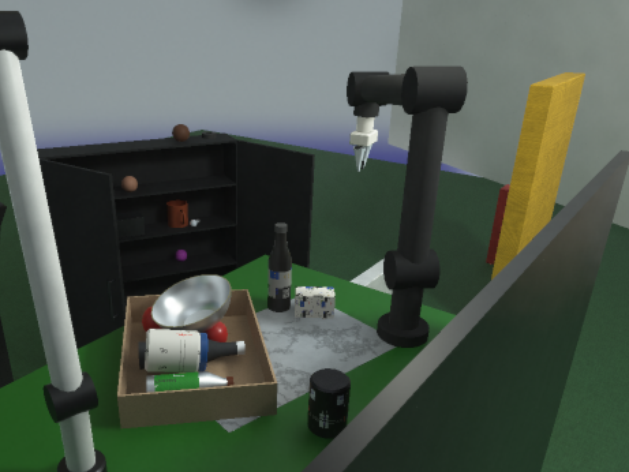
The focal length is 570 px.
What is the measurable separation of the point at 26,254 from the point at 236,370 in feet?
1.912

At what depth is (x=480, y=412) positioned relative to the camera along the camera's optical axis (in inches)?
26.60

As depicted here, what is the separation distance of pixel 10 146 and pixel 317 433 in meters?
0.710

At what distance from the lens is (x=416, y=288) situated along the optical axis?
1.330 metres

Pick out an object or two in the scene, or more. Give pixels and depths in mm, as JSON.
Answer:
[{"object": "box", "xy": [314, 302], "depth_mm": 1448}, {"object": "can", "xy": [328, 403], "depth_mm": 1015}, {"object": "bottle", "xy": [280, 272], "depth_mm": 1440}, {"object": "bowl", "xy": [193, 303], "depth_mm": 1336}]

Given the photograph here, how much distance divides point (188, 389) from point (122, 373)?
0.145 m

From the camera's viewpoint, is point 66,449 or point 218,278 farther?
point 218,278

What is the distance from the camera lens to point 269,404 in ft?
3.568

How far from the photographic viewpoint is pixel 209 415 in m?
1.064

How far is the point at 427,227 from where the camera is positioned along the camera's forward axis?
1.281 m

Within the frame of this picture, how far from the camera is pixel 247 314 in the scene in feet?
4.675

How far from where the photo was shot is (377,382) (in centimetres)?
122.5

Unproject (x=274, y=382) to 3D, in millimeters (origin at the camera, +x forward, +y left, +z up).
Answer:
(1075, 76, -280)

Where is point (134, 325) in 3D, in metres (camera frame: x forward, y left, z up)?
(1.372, 0.448, -0.223)

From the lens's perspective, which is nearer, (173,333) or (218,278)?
(173,333)

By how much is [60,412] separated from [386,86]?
3.276ft

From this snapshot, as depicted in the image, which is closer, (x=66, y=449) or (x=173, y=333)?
(x=66, y=449)

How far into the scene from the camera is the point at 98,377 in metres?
1.170
